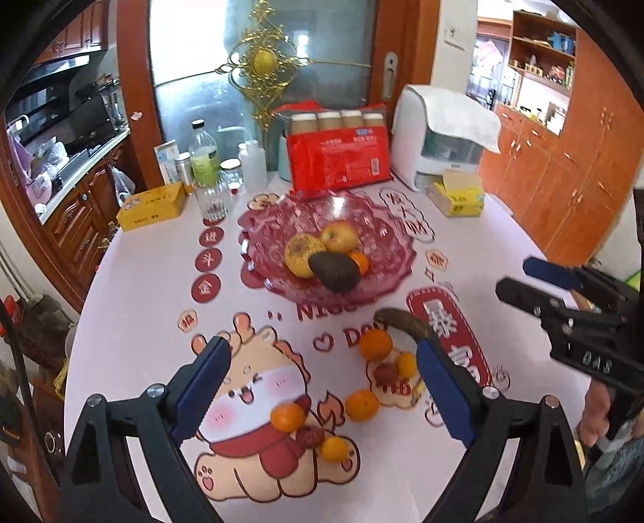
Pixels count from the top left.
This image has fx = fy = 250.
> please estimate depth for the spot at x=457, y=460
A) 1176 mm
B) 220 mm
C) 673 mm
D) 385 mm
B) 220 mm
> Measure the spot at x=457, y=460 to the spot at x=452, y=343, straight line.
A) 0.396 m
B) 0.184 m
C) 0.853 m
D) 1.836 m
B) 0.184 m
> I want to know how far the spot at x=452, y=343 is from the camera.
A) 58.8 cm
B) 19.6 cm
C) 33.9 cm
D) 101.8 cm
C) 33.9 cm
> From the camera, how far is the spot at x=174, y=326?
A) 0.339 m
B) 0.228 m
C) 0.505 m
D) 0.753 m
A) 0.339 m
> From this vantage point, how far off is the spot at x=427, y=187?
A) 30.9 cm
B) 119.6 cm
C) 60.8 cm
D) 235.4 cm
C) 60.8 cm
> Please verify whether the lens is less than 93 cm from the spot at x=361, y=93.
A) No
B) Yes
B) Yes
